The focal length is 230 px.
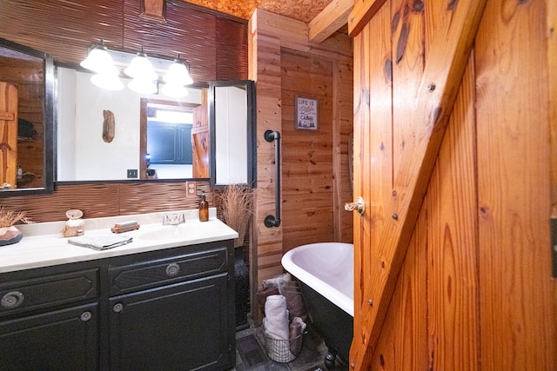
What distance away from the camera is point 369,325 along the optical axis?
71 centimetres

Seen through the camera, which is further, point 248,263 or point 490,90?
point 248,263

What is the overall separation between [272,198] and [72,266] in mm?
1241

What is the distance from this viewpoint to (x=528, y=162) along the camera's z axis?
1.27 ft

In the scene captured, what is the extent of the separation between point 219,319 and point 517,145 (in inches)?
55.8

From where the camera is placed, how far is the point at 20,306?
0.89 metres

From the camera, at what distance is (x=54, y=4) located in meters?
1.34

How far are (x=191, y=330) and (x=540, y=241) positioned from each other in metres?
1.39

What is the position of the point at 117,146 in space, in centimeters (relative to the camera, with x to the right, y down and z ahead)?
(-105, -25, 148)

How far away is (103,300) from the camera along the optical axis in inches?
40.2

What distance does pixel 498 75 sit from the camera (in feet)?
1.39

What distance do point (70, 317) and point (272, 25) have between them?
86.1 inches

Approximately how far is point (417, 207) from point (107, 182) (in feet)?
5.52

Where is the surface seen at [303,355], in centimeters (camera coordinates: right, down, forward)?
(16, 110, 146)

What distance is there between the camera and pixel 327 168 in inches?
85.0

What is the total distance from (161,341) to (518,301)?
1.38 meters

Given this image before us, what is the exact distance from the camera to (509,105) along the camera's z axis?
41cm

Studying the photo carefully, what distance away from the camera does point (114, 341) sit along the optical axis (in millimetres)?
1039

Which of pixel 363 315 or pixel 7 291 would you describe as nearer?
pixel 363 315

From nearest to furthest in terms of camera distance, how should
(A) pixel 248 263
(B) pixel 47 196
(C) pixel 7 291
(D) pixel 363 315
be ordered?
(D) pixel 363 315
(C) pixel 7 291
(B) pixel 47 196
(A) pixel 248 263

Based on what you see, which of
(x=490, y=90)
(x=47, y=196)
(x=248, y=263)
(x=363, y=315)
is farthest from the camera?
(x=248, y=263)

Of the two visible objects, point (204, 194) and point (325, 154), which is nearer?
point (204, 194)

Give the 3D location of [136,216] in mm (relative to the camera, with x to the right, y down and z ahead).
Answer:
(-948, 209, 1516)
